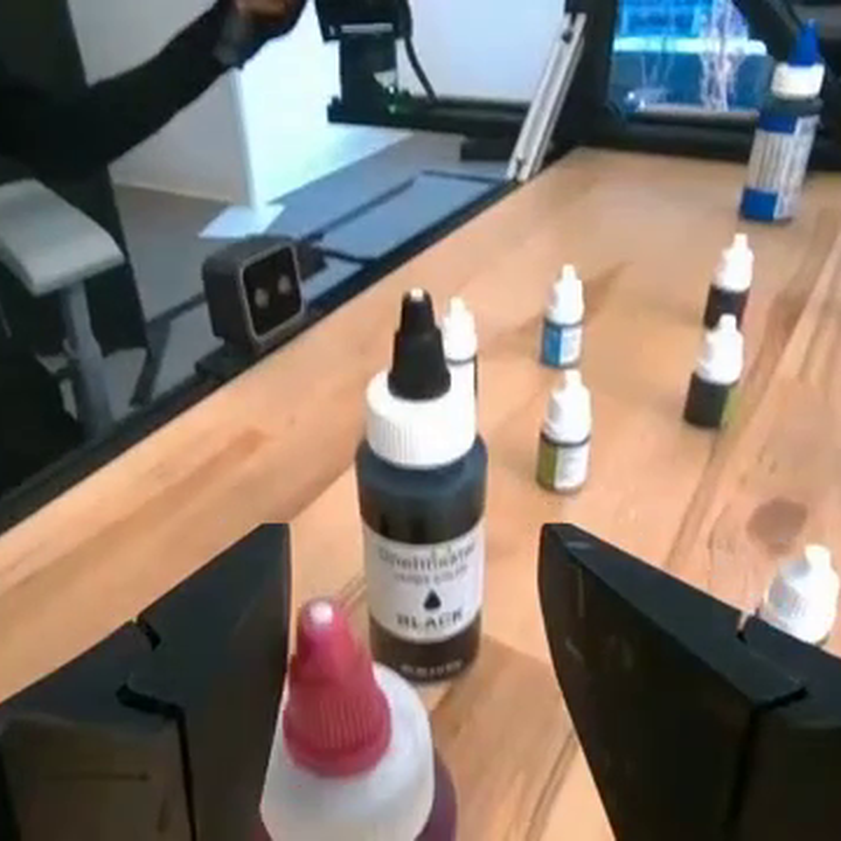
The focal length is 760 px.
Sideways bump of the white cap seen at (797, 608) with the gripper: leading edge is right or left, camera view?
Right
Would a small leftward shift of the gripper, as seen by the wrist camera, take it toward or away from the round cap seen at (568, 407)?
Away from
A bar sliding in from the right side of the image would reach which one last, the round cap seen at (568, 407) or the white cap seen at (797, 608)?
The round cap
